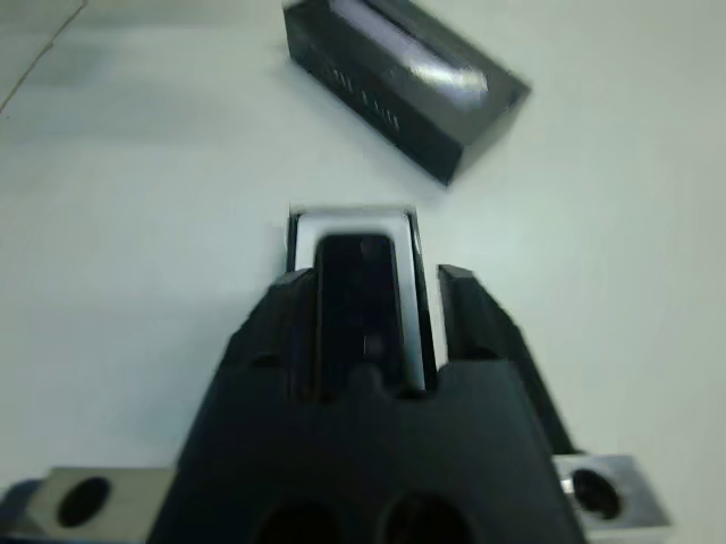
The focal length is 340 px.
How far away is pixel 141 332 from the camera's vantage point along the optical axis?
0.124m

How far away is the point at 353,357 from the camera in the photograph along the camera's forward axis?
10.2cm

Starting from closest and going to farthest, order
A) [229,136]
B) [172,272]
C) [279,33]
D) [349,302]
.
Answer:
[349,302], [172,272], [229,136], [279,33]

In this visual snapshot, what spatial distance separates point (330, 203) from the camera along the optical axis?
149 millimetres

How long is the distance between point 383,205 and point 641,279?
0.120 metres

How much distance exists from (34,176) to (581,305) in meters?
0.241

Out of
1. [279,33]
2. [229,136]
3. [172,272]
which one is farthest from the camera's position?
[279,33]

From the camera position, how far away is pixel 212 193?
0.476 feet

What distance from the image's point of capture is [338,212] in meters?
0.121

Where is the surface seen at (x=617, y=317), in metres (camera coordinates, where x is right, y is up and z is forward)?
(0.104, -0.011, 0.143)

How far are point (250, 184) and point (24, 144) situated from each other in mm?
105

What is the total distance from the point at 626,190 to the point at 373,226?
135 millimetres

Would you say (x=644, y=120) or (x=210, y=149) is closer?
(x=210, y=149)

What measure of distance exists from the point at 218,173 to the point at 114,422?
0.343 feet

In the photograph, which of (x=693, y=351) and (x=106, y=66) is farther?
(x=106, y=66)

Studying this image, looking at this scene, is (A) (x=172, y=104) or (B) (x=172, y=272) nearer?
(B) (x=172, y=272)

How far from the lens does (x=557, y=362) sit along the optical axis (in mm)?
135

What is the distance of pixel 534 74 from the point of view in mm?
184

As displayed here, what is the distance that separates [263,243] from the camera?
140 mm

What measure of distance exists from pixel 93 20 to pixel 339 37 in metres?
0.143

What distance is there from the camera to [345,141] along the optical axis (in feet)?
0.523

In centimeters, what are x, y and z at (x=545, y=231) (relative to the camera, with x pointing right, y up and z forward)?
(7.8, 2.7, 15.3)

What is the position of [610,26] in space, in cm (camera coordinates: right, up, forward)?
(14.8, 16.5, 20.4)
